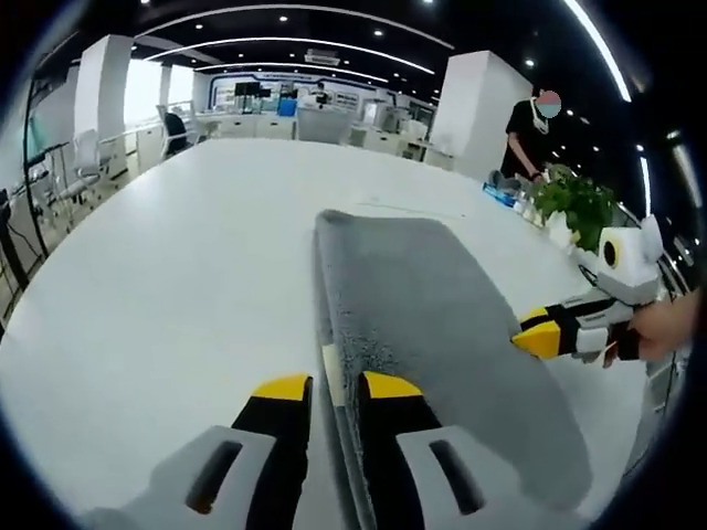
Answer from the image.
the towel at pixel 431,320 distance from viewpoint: 6.3 inches.
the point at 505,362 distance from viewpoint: 5.5 inches.
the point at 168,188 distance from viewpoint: 11.3 inches.
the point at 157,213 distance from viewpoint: 8.8 inches.
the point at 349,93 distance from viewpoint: 196.8 inches.
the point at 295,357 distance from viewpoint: 5.2 inches.
